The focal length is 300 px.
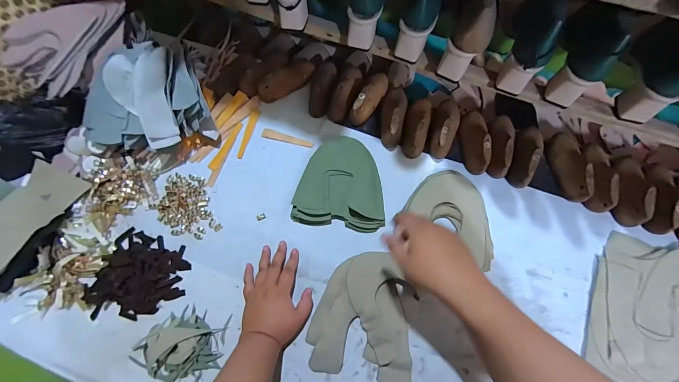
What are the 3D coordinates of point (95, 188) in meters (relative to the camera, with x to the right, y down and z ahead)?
(-0.480, -0.004, 0.580)

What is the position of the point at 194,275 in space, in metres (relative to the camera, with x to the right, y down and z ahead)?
(-0.263, 0.153, 0.537)

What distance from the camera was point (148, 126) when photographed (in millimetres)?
538

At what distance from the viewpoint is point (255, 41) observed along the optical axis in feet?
2.573

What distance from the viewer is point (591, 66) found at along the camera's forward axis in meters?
0.453

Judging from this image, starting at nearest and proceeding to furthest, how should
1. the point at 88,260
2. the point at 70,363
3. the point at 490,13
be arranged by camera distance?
the point at 490,13, the point at 70,363, the point at 88,260

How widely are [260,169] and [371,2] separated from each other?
36.0 centimetres

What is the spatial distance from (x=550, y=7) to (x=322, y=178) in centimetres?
42.5

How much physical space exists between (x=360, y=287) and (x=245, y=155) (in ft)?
1.144

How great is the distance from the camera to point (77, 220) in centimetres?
56.3

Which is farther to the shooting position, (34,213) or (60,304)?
(34,213)

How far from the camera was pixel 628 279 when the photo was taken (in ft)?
1.678

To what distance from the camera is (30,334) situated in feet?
1.674

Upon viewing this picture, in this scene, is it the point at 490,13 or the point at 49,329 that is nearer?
the point at 490,13

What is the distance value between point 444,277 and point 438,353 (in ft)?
0.723

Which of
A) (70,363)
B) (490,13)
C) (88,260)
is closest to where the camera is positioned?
(490,13)

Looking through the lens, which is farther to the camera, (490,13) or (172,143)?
(172,143)

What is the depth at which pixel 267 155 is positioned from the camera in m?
0.610

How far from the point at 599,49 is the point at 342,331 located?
1.912ft

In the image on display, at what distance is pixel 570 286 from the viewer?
516 mm

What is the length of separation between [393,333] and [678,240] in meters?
0.540

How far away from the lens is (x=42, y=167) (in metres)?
0.580

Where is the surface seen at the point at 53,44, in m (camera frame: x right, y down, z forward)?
(-0.556, -0.286, 0.575)
